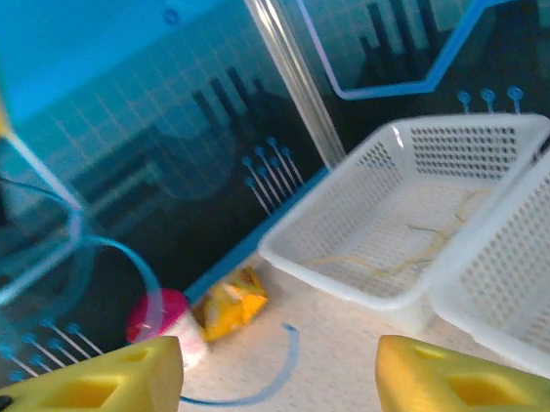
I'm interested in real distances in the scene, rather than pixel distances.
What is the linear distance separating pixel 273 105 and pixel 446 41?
14.15 inches

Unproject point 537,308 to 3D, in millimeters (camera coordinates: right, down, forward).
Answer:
(270, 105, 389)

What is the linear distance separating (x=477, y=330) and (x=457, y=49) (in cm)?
41.2

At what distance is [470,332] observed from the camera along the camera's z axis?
301 millimetres

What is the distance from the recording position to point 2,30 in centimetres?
54.4

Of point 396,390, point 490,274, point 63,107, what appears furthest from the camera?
point 63,107

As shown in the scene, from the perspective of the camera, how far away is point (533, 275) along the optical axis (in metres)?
0.399

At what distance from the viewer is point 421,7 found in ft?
1.770

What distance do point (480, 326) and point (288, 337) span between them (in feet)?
0.932

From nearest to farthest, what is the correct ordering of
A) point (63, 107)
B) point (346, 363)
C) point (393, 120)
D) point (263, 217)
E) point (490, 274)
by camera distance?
point (490, 274), point (346, 363), point (63, 107), point (393, 120), point (263, 217)

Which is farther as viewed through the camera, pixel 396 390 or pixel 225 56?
pixel 225 56

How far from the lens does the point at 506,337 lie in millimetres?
283

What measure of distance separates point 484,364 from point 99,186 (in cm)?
66.9

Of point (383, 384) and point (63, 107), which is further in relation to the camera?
point (63, 107)

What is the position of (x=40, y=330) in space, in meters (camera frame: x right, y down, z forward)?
(-0.395, 0.210, 0.632)

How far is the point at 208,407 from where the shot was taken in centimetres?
49.4

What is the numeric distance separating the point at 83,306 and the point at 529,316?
2.168 ft

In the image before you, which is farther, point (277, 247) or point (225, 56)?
point (225, 56)

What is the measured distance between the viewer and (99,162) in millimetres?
640

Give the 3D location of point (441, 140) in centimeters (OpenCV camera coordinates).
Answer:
(26.1, -10.4, 60.3)

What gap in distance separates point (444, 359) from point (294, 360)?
1.470 ft

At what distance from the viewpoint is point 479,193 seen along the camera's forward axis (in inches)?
22.23

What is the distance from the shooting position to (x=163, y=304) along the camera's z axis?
1.769 ft
